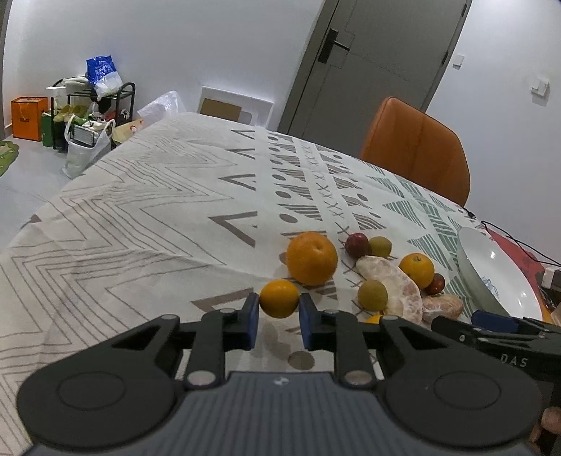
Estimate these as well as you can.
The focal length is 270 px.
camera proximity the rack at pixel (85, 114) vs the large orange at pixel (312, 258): The large orange
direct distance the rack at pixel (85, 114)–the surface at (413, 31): 2.16 metres
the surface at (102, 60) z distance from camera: 1.16 metres
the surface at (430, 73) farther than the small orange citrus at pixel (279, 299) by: 1.22 metres
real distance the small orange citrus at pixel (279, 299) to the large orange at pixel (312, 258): 0.07 metres
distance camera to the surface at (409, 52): 1.29 metres
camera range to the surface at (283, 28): 1.25 metres
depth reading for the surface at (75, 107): 1.32 metres
